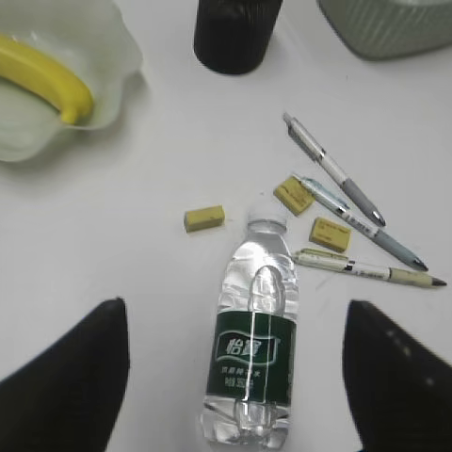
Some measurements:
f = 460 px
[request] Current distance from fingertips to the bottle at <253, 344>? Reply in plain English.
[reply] Right now, the bottle at <253, 344> is 19.7 cm from the gripper tips.
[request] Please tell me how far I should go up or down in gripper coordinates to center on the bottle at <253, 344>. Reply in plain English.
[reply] In the gripper's frame, the vertical correction needed to align with the bottle at <253, 344> is 11.9 cm down.
